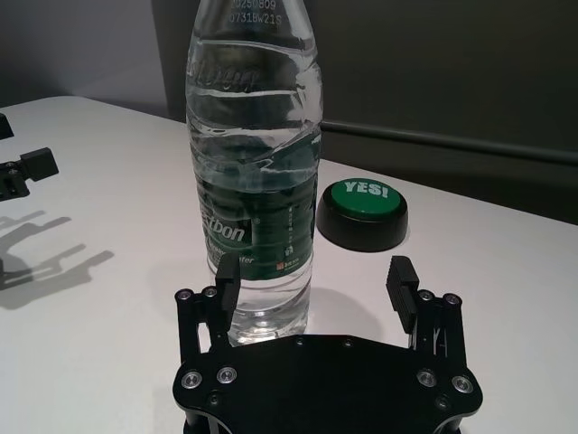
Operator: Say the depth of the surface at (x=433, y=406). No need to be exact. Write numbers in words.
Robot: Ninety-six millimetres
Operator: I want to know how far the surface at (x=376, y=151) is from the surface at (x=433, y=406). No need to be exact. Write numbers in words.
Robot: Nine hundred five millimetres
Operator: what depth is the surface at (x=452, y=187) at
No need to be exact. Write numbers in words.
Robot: Nine hundred twenty-eight millimetres
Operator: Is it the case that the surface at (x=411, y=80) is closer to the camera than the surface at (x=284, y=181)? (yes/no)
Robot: No
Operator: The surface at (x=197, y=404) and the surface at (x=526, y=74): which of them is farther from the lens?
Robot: The surface at (x=526, y=74)
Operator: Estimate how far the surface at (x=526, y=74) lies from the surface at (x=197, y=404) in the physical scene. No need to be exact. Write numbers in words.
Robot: Eight hundred ninety-two millimetres
